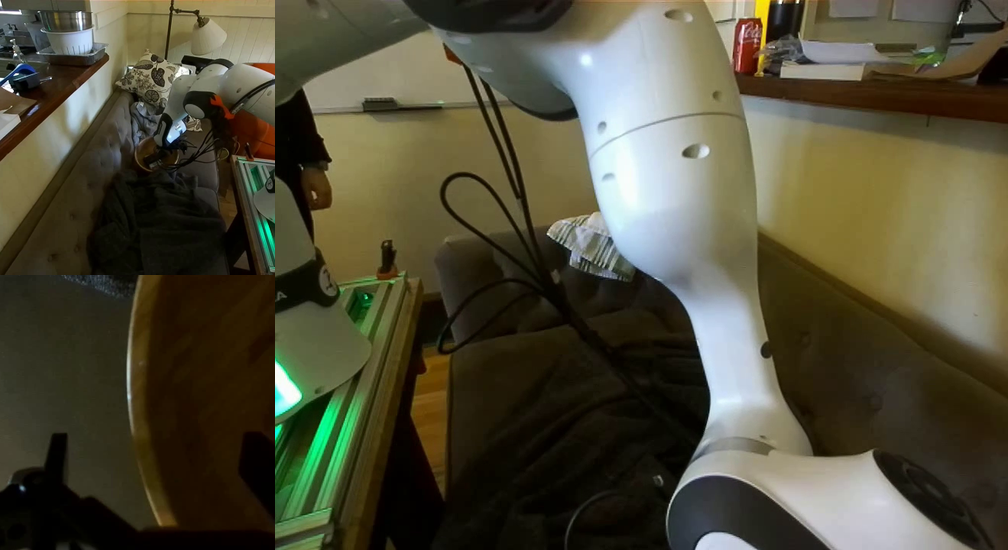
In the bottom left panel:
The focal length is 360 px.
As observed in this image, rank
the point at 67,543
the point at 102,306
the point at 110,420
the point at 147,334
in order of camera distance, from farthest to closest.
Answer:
the point at 110,420 → the point at 102,306 → the point at 147,334 → the point at 67,543

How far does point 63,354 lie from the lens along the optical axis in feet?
0.908

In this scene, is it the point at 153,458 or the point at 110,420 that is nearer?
the point at 153,458

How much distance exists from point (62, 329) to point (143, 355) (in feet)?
0.507

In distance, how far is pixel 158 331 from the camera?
137 mm

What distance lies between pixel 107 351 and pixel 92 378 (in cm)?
2.6

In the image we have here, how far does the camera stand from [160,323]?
5.43 inches

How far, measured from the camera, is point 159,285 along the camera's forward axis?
129mm

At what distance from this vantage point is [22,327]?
10.95 inches

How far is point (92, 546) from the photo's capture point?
0.271 ft

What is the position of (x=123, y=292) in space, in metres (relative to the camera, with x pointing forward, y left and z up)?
(0.246, 0.010, 0.083)

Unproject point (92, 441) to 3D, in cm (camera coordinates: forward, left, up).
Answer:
(30.4, 3.8, -2.4)

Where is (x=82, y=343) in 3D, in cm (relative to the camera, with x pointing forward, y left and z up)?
(26.9, 4.1, 5.2)

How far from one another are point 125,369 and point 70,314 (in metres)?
0.058

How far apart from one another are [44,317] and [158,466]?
0.584 ft

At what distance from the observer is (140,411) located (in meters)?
0.137

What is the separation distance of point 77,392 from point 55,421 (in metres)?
0.039

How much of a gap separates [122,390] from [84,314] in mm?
63

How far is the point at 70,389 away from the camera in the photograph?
0.945 feet

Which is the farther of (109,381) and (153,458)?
(109,381)

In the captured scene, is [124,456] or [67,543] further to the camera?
[124,456]

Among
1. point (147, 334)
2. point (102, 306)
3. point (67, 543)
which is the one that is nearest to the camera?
point (67, 543)

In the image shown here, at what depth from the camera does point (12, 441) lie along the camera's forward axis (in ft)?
1.096
